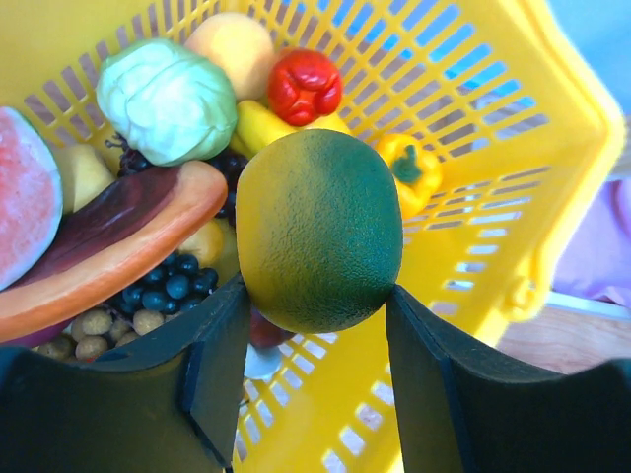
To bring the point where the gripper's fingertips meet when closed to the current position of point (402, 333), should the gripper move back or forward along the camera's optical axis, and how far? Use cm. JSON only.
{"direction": "back", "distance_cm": 3.3}

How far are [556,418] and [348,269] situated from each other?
0.254 feet

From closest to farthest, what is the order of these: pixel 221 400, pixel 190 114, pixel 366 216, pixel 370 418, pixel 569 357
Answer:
pixel 221 400 < pixel 366 216 < pixel 370 418 < pixel 190 114 < pixel 569 357

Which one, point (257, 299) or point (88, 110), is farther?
point (88, 110)

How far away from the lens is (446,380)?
76 mm

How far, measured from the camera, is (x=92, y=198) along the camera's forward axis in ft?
0.964

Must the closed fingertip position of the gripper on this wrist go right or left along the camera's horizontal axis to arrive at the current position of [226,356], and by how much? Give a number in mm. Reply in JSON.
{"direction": "left", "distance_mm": 25}

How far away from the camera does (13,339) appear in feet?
0.819

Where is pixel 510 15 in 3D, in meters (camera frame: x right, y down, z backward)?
(0.114, -0.136, -0.231)

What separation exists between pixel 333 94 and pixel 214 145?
0.106 meters

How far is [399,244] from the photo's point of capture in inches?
5.27

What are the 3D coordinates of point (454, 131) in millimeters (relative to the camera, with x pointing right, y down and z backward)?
(113, -93, -328)

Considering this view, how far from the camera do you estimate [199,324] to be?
95mm

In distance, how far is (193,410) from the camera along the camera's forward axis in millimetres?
79

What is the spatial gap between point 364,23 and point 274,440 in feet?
1.036

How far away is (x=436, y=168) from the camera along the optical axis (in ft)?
1.127

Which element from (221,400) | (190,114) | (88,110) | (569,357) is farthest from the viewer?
(569,357)

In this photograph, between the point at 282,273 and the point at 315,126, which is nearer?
the point at 282,273

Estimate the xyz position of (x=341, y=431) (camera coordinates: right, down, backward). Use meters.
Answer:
(0.012, 0.112, -0.224)

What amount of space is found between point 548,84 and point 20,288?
367mm

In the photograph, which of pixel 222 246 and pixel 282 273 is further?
pixel 222 246

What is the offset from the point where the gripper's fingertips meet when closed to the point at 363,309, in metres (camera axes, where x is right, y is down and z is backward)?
(0.015, 0.005, 0.021)

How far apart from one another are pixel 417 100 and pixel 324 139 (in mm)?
229

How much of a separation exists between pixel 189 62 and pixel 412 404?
0.262 metres

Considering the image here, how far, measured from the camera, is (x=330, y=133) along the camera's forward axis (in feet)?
0.432

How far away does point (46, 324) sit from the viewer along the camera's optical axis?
9.81 inches

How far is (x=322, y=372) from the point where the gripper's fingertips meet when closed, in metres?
0.161
